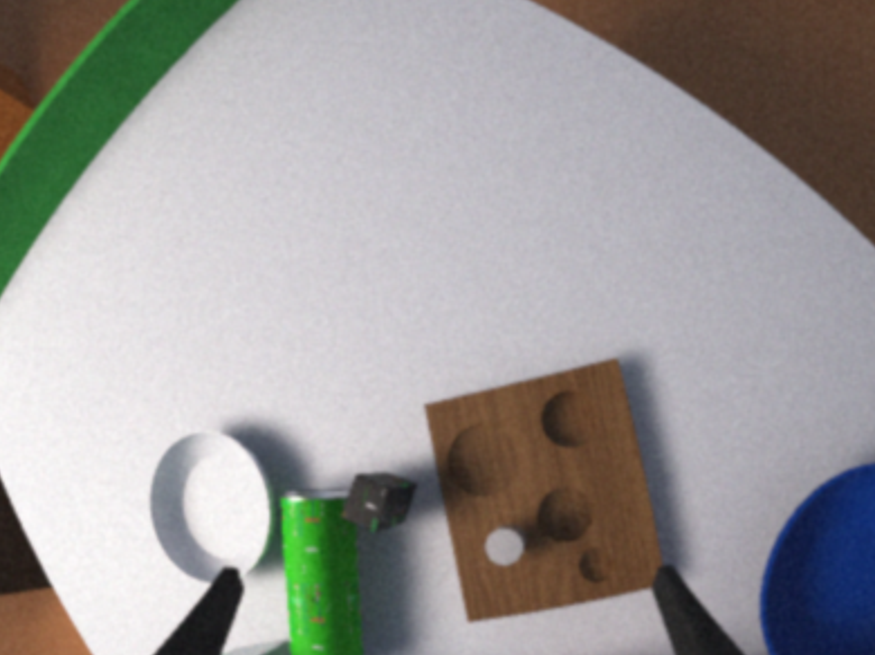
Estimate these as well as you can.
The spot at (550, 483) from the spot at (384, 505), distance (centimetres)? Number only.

11.0

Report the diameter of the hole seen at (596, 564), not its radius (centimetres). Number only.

2.4

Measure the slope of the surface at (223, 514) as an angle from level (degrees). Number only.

0

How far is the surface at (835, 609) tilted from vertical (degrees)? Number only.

90

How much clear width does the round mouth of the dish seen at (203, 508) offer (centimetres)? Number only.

12.3

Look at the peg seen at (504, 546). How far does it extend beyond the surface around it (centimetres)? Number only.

2.7

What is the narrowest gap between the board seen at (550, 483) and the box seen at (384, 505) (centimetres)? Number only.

2.0

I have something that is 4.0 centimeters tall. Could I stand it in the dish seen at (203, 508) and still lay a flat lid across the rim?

no

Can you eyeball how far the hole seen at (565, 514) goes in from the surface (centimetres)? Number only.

0.9

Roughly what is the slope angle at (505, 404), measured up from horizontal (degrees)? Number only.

0

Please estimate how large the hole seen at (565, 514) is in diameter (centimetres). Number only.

3.7

